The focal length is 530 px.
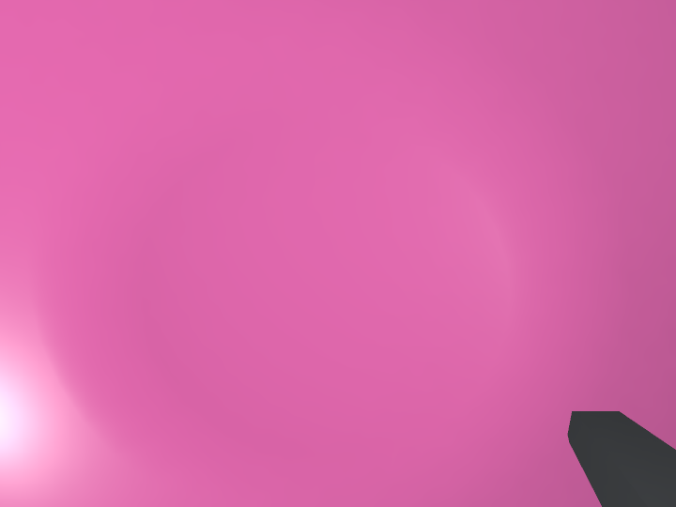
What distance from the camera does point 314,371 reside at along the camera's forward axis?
10.7 centimetres

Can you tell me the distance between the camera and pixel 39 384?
104mm

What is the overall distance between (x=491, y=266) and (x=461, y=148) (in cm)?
2.3

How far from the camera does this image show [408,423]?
0.11 meters

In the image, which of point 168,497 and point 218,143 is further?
point 168,497

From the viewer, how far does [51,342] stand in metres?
0.10

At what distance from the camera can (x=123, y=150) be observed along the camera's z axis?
0.306 ft

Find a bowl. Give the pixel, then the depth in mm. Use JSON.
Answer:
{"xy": [330, 248], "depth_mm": 98}

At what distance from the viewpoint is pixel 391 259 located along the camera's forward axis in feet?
0.32

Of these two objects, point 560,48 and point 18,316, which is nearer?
point 560,48

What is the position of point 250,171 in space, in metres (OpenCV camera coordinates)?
(-0.016, -0.015, 0.094)

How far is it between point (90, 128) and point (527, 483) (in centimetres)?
10.7

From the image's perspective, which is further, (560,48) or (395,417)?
(395,417)

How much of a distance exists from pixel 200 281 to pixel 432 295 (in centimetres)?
4.4

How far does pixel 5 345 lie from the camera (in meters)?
0.10

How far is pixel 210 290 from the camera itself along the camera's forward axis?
0.335 feet

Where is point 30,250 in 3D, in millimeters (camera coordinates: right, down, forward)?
(-56, -1, 96)
